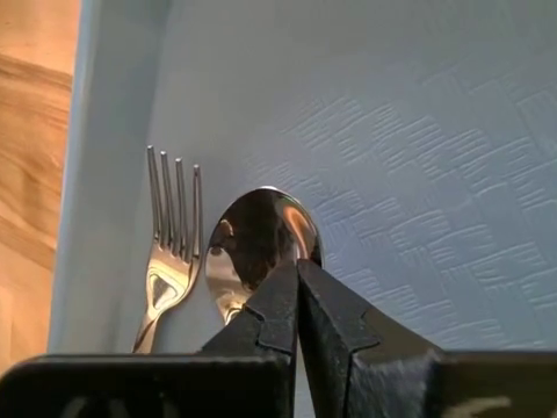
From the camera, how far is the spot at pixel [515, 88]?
roughly 96 mm
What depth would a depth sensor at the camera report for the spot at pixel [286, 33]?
roughly 120 mm
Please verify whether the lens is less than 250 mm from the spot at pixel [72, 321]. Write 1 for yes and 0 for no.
1
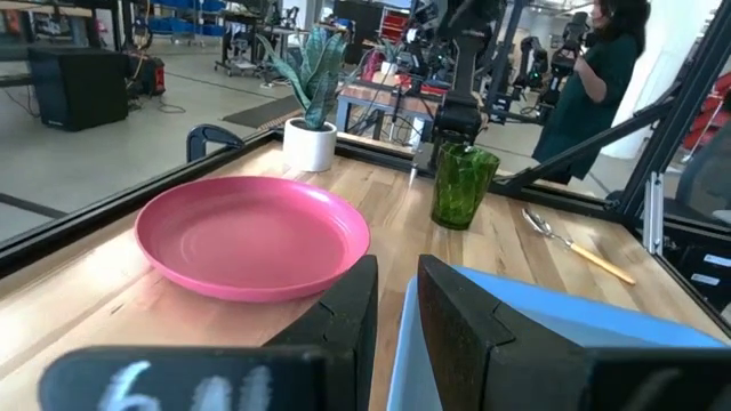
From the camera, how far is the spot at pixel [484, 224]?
roughly 608 mm
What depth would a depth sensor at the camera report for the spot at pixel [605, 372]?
roughly 36 mm
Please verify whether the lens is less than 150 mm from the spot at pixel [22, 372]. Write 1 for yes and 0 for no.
0
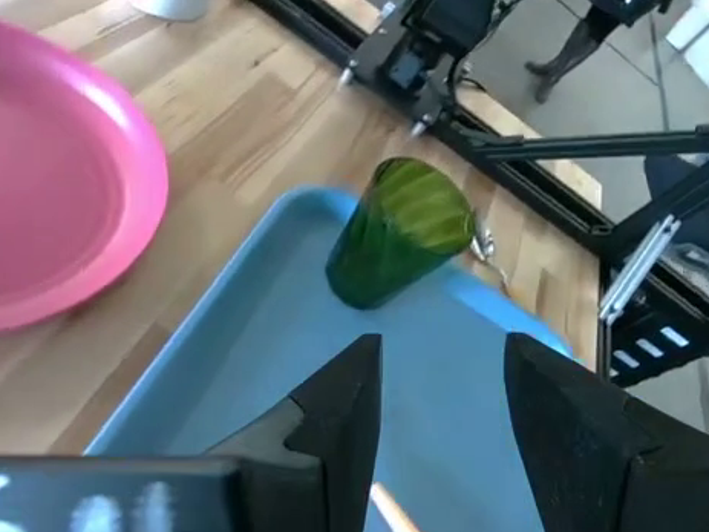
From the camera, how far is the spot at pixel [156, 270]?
roughly 379 mm
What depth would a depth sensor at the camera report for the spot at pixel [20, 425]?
roughly 296 mm
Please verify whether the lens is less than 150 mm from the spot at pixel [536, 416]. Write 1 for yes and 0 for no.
1
